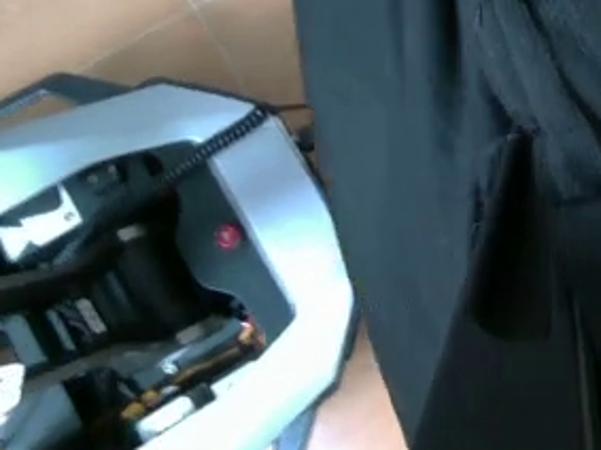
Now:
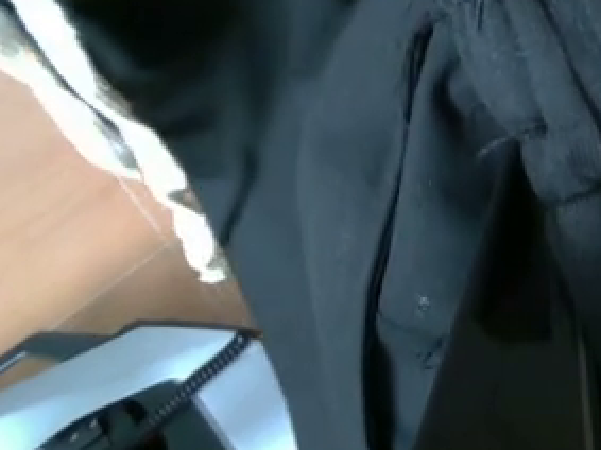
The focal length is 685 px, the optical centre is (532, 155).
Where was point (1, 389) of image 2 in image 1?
[23, 121]
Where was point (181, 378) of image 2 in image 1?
[198, 141]
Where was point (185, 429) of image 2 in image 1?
[199, 190]
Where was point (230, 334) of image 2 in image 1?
[248, 106]
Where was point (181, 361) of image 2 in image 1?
[199, 124]
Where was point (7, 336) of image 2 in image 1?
[31, 71]
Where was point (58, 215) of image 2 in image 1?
out of view
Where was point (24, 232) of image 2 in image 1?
out of view
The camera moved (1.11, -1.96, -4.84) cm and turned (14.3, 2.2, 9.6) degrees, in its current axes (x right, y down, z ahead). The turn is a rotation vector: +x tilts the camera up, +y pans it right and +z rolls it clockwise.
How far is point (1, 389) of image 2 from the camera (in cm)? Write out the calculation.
Match in image 1: (23, 121)
Lens distortion: too large to triangulate
Depth by eye ≈ 85.4 cm
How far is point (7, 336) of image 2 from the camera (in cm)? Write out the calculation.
Match in image 1: (31, 71)
Lens distortion: too large to triangulate
Depth by eye ≈ 107.3 cm
